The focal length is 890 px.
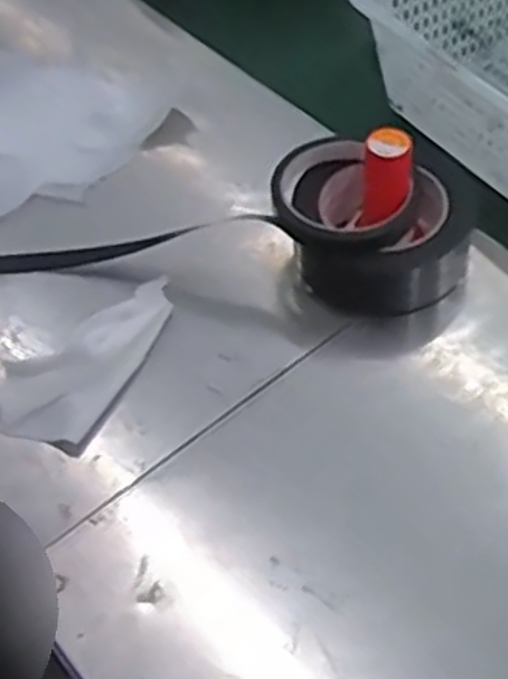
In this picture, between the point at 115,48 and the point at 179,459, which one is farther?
the point at 115,48

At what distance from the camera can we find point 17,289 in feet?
2.14

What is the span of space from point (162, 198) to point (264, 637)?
375 mm

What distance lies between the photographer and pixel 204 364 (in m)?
0.59

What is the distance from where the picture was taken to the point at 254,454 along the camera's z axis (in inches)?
21.82

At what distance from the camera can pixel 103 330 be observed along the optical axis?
59.8cm

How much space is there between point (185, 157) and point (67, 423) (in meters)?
0.28

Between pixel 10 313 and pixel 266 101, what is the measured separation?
0.28 metres

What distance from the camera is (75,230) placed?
0.70 metres

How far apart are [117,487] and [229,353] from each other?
0.12 metres

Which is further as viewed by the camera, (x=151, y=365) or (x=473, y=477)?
(x=151, y=365)

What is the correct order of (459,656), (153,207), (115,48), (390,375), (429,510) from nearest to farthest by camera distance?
1. (459,656)
2. (429,510)
3. (390,375)
4. (153,207)
5. (115,48)

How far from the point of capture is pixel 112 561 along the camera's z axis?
20.41 inches

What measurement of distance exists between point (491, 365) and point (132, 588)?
0.27 m

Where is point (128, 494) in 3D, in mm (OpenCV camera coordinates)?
(-76, 94, 543)

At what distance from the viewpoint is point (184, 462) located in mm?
555

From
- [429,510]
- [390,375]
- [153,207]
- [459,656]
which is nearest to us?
[459,656]

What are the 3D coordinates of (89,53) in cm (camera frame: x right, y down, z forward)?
(-14.6, -25.4, 80.6)

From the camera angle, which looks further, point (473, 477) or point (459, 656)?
point (473, 477)

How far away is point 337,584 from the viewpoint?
0.50 meters

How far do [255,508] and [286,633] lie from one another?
79 mm

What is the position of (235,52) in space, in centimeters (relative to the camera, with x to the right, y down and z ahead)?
(-2.1, -33.2, 104.0)

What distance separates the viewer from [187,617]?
0.49m
